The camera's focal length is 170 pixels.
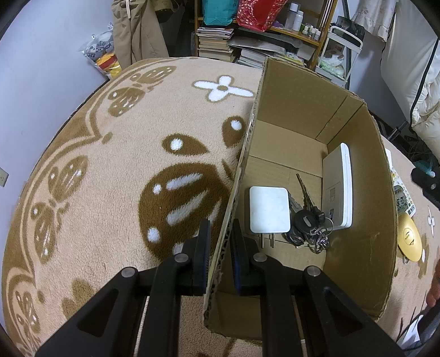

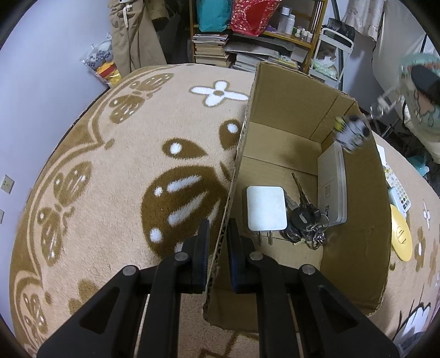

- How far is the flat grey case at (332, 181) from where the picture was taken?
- Approx. 17.6 centimeters
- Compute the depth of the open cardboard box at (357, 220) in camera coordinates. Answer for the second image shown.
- Approx. 13.0 centimeters
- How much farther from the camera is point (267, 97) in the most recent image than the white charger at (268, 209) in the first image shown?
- 3.2 centimeters
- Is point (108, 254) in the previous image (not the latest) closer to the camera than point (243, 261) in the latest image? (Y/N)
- N
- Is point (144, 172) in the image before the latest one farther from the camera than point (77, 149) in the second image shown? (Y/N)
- N
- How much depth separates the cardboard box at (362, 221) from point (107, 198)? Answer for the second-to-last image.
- Approx. 5.7 centimeters
